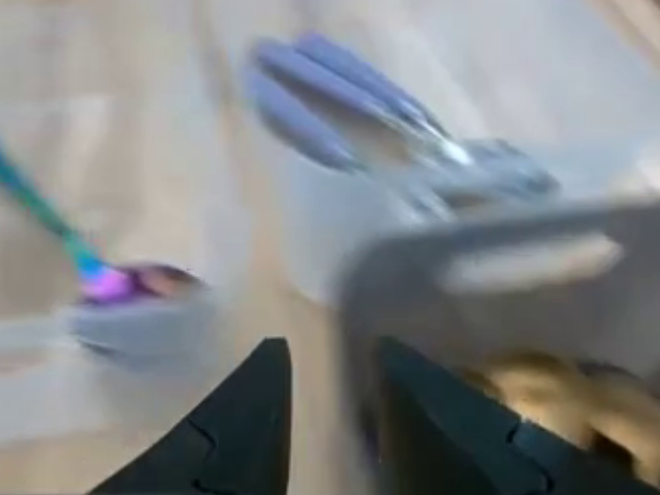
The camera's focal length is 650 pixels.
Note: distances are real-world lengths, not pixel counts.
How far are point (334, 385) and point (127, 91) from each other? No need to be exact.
194mm
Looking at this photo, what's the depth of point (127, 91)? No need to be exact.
333mm
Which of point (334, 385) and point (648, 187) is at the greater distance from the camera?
point (648, 187)
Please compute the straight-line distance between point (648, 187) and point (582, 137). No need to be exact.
41mm
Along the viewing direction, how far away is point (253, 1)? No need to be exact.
397mm
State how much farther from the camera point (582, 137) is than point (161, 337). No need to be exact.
131mm
